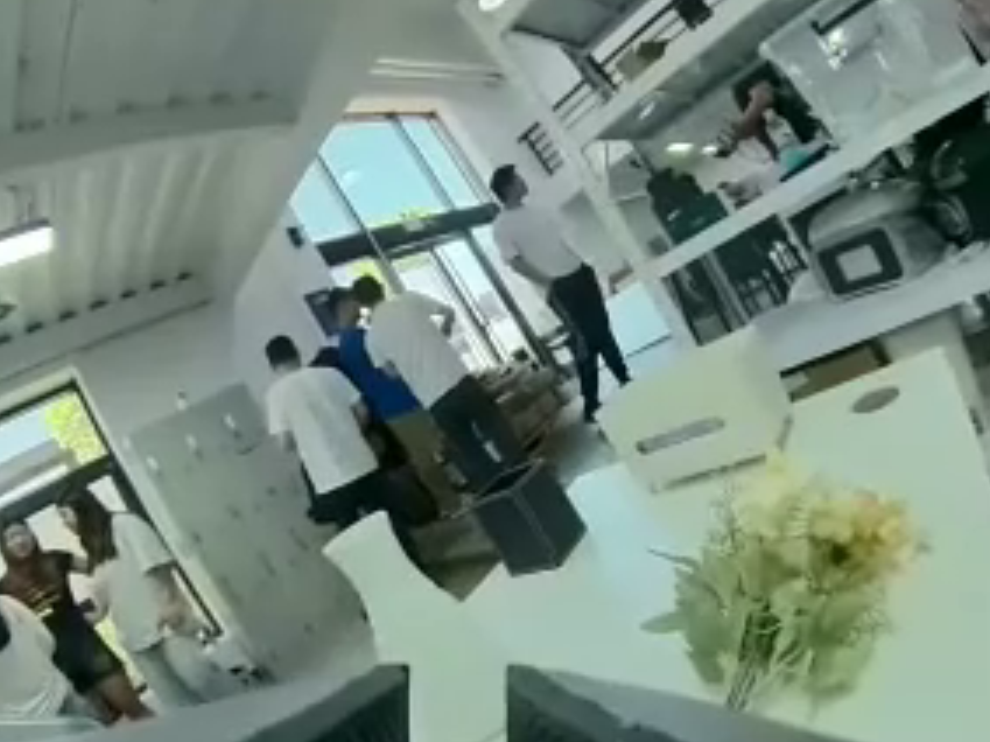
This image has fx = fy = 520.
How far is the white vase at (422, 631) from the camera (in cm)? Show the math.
Real span ≈ 7.1 cm
Edge pixels: (379, 651), (462, 613)
Span in the image = √((462 − 379)² + (651 − 613)²) = 91 px
Distance = focal length × real span / span in the image = 520 × 7.1 / 91 = 40.6 cm
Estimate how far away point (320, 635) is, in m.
3.245
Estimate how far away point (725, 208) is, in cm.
116.7
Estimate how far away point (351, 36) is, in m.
2.135
